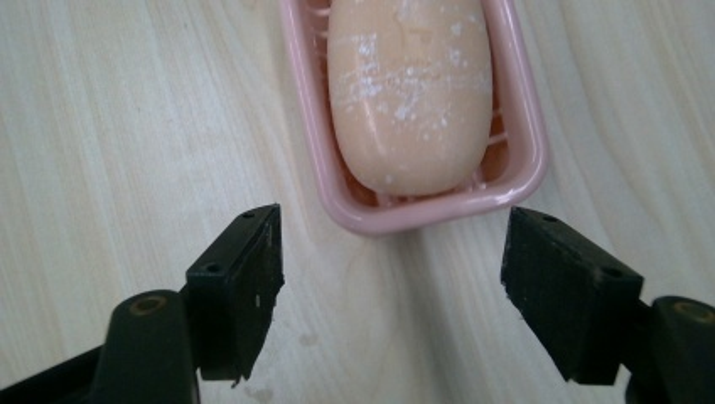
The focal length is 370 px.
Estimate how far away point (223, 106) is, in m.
0.17
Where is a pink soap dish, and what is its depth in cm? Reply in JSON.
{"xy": [371, 214], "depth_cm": 13.0}
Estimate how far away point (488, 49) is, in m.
0.13
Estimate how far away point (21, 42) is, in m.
0.18
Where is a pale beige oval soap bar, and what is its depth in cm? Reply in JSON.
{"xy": [408, 46], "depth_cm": 12.2}
